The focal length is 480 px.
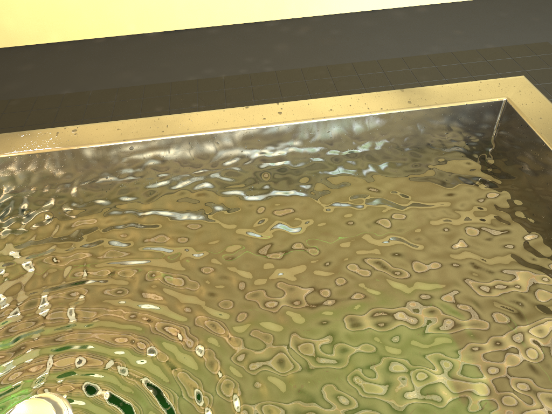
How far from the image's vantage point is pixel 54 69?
3.02 metres

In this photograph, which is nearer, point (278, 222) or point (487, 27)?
point (278, 222)

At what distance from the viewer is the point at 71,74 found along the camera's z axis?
9.73 ft

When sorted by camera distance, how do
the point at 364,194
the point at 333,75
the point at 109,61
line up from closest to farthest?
the point at 364,194
the point at 333,75
the point at 109,61

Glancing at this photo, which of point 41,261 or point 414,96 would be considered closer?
point 41,261

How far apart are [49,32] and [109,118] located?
46.5 inches

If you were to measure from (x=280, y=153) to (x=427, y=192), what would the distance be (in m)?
0.36

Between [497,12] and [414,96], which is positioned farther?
[497,12]

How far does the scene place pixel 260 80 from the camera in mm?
2791

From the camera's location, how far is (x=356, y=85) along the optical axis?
2689mm

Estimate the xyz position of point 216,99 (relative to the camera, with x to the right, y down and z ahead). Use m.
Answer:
(-0.33, -0.55, 2.65)

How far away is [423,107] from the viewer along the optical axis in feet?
3.79

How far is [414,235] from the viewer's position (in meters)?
1.01

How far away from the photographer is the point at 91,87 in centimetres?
283

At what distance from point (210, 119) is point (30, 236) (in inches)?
19.2

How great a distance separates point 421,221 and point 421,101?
1.06 ft

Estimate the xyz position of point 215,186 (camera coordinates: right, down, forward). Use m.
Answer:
(-0.15, -0.03, 1.16)

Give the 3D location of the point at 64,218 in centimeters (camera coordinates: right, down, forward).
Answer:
(-49, 4, 110)

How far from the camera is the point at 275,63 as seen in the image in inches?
115

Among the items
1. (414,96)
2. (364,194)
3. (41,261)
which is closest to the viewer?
(41,261)

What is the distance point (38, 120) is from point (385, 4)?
2.43 metres

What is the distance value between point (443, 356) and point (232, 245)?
46 centimetres

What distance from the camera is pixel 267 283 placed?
934mm
